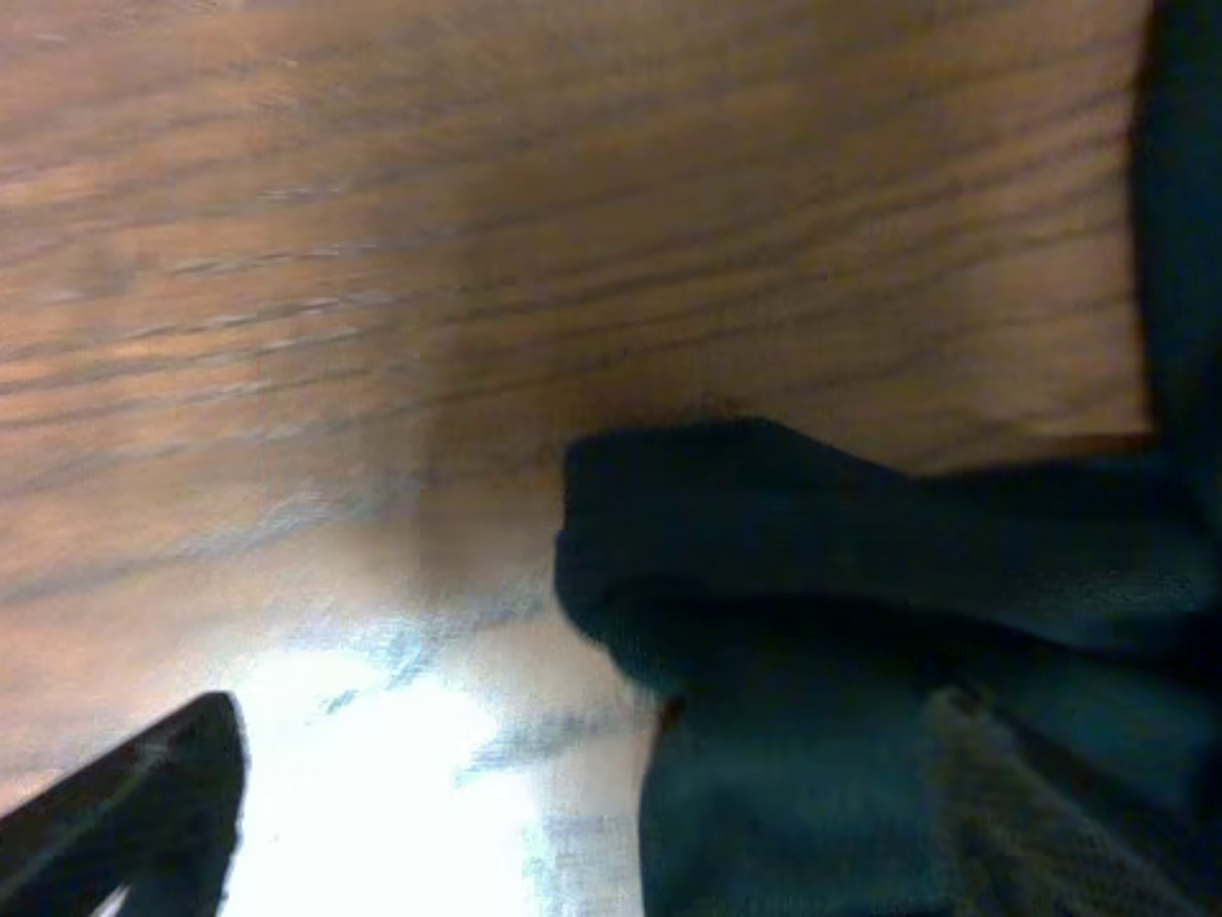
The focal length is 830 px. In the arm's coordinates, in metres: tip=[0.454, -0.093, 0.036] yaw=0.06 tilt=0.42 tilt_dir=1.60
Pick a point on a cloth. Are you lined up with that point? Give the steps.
Cloth: at (1151, 589)
Where the gripper would land: (571, 653)
Error right in the image ≈ 0.095 m
Error up in the image ≈ 0.013 m
Image right, in the arm's axes = (cos(yaw), sin(yaw)) = (cos(0.06), sin(0.06)) = (0.998, 0.060)
Image up, in the arm's axes = (-sin(yaw), cos(yaw)) = (-0.060, 0.998)
Move = error right × image right + error up × image up = 0.095 × (0.998, 0.060) + 0.013 × (-0.060, 0.998) = (0.094, 0.019) m
Target = tip + move = (0.454, -0.093) + (0.094, 0.019) = (0.548, -0.074) m
Length of the move = √(0.094² + 0.019²) = 0.096 m
Lined up (within 0.02 m)? 0.096 ≥ 0.02, so no
